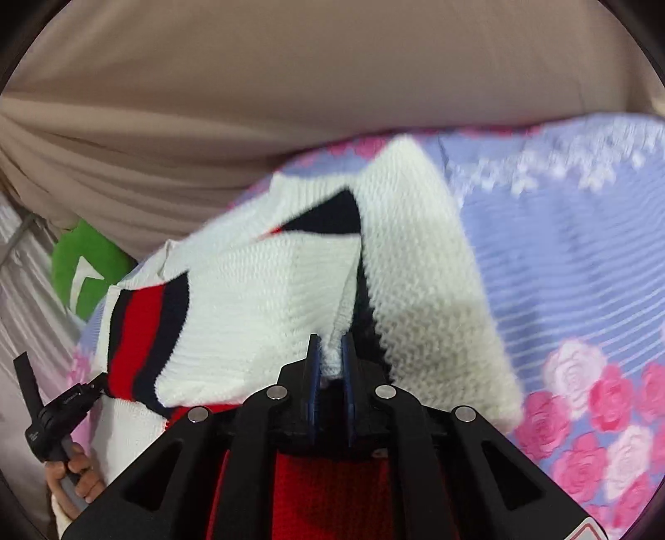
Question: Which is further into the scene, pixel (449, 138) or pixel (239, 386)?
Answer: pixel (449, 138)

Question: Pixel (476, 225) is it farther from camera than pixel (144, 191)? (yes/no)
Answer: no

Question: From this vantage point, how far off is pixel (445, 208)?
Answer: 12.4 cm

Question: What distance is there between pixel (476, 225) and pixel (445, 208)?
Answer: 4.2 cm

